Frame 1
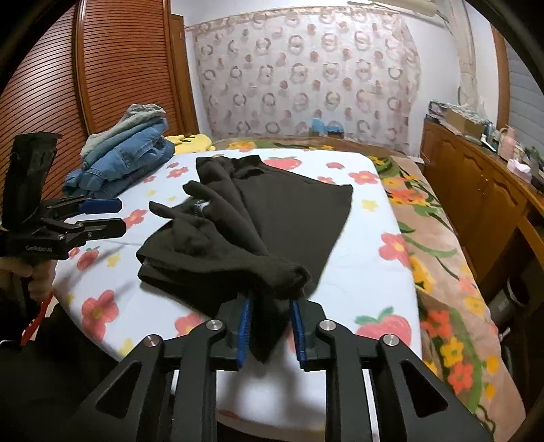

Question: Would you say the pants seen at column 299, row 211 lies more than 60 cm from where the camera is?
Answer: Nope.

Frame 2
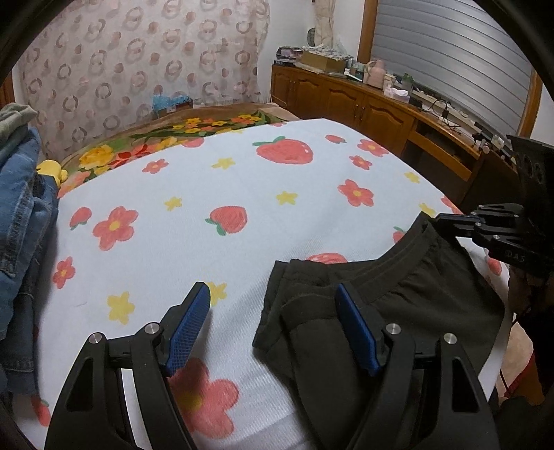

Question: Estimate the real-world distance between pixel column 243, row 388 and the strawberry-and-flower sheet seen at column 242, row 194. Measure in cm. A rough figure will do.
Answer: 16 cm.

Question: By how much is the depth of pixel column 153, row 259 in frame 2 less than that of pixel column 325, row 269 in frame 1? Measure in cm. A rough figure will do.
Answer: 5 cm.

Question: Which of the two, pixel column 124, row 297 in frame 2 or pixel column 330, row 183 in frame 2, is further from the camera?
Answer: Pixel column 330, row 183 in frame 2.

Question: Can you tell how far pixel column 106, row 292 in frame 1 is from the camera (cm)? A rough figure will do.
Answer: 19 cm.

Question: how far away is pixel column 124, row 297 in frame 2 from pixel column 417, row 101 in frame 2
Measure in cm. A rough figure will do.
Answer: 170 cm.

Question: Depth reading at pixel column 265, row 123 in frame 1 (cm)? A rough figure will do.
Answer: 199 cm.

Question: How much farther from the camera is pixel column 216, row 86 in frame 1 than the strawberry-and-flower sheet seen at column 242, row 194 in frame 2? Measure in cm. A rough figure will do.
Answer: 162 cm.

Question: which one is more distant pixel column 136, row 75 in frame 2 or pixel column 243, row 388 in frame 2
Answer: Pixel column 136, row 75 in frame 2.

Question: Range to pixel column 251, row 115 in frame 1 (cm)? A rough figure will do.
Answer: 197 cm.

